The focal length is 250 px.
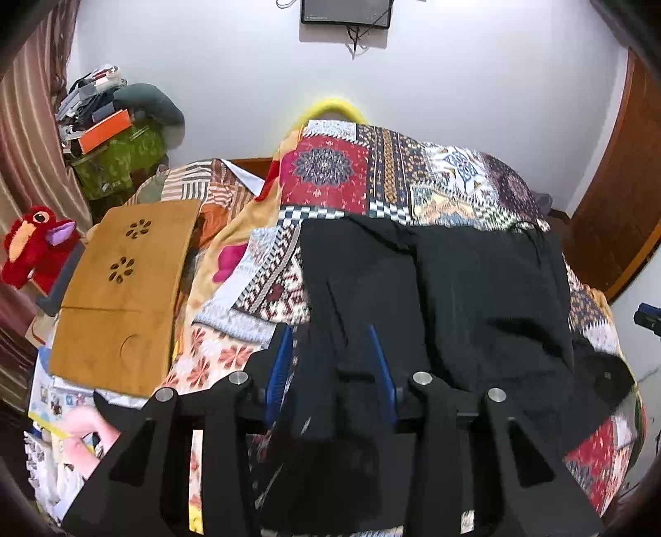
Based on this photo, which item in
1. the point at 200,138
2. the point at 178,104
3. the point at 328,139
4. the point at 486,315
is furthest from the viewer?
the point at 200,138

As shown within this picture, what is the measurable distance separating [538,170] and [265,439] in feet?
6.67

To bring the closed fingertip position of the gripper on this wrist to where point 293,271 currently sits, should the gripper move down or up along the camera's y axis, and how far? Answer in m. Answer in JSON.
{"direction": "up", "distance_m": 0.027}

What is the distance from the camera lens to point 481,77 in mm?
878

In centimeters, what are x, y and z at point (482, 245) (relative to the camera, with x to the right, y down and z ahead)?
(22.9, -3.2, 33.8)

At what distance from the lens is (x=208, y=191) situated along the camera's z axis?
719 mm

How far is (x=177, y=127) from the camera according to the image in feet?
3.62

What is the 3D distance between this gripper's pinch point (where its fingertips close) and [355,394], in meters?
0.13

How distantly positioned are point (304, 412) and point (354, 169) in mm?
434

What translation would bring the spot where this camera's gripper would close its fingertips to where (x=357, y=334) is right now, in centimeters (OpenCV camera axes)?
(2.7, 3.6, 12.7)

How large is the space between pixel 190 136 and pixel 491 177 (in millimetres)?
1485

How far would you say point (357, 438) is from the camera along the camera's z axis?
0.643 feet

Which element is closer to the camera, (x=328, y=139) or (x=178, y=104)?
(x=328, y=139)

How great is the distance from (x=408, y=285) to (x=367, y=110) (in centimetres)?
116.1

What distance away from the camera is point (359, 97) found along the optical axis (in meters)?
1.06

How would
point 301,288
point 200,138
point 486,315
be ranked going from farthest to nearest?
point 200,138, point 301,288, point 486,315

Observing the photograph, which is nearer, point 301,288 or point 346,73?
point 301,288

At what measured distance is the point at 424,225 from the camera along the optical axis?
356 mm

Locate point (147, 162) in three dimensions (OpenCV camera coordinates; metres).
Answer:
(-0.979, -0.551, 0.997)

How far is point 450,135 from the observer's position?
1184mm

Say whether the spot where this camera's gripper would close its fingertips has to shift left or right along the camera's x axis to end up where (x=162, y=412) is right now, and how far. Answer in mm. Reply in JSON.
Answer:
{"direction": "left", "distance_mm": 50}

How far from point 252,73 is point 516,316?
54.09 inches

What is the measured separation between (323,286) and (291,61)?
46.55 inches

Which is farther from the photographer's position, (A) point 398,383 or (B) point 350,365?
(B) point 350,365

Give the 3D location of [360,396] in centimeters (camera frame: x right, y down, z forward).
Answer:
(2.7, 12.6, 22.2)

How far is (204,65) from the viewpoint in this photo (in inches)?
33.68

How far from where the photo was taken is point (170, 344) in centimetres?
35.3
